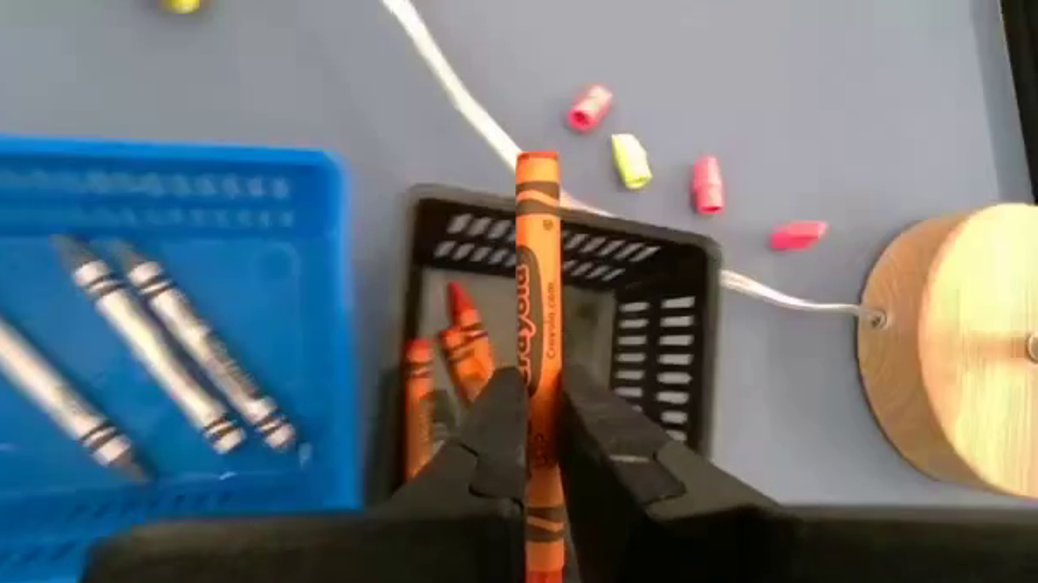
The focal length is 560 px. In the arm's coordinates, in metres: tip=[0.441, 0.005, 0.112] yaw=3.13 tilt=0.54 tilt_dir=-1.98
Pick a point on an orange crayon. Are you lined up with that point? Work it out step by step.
Orange crayon: at (540, 169)
Going straight down, the gripper lands at: (447, 394)
Offset right in the picture ≈ -0.003 m
Offset up in the picture ≈ 0.044 m
Picture right, in the arm's axes = (cos(yaw), sin(yaw)) = (cos(3.13), sin(3.13)) = (-1.000, 0.012)
Picture up, in the arm's axes = (-sin(yaw), cos(yaw)) = (-0.012, -1.000)
Move = offset right * picture right + offset up * picture up = -0.003 * (-1.000, 0.012) + 0.044 * (-0.012, -1.000) = (0.002, -0.044) m
New position = tip + move = (0.441, 0.005) + (0.002, -0.044) = (0.443, -0.039) m
Distance to move = sqrt(0.002^2 + (-0.044)^2) = 0.044 m
Lined up (within 0.02 m)? 0.044 >= 0.02, so no
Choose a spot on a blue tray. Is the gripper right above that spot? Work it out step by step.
Blue tray: at (231, 212)
Going straight down, the gripper lands at: (447, 394)
Offset right in the picture ≈ -0.077 m
Offset up in the picture ≈ 0.060 m
Picture right, in the arm's axes = (cos(yaw), sin(yaw)) = (cos(3.13), sin(3.13)) = (-1.000, 0.012)
Picture up, in the arm's axes = (-sin(yaw), cos(yaw)) = (-0.012, -1.000)
Move = offset right * picture right + offset up * picture up = -0.077 * (-1.000, 0.012) + 0.060 * (-0.012, -1.000) = (0.076, -0.061) m
New position = tip + move = (0.441, 0.005) + (0.076, -0.061) = (0.517, -0.056) m
Distance to move = sqrt(0.076^2 + (-0.061)^2) = 0.097 m
Lined up (within 0.02 m)? 0.097 >= 0.02, so no
